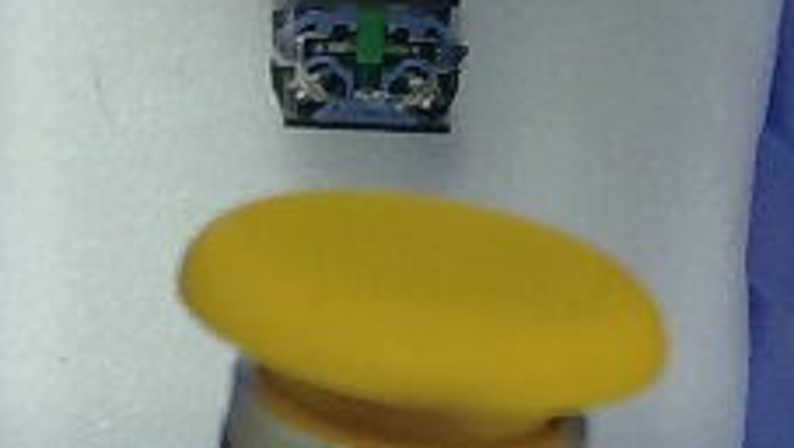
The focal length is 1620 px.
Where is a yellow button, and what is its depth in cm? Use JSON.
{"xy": [414, 302], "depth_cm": 13.6}
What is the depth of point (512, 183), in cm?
34.9
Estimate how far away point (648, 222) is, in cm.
35.0
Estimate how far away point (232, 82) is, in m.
0.35
